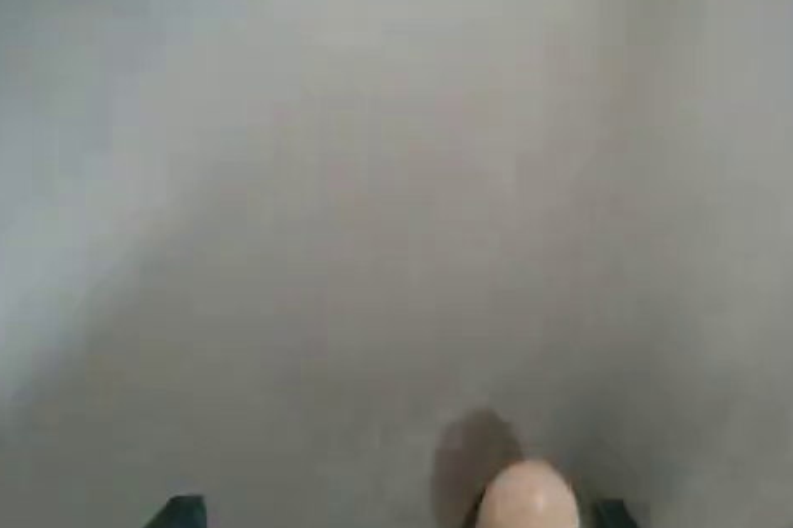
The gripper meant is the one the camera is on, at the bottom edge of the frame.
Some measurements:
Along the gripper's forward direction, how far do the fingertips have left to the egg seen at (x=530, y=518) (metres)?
I'd say 0.086 metres.

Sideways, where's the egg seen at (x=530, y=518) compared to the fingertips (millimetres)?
About 42 millimetres to the right, I think.

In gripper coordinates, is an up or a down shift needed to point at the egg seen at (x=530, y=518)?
The gripper should go down.

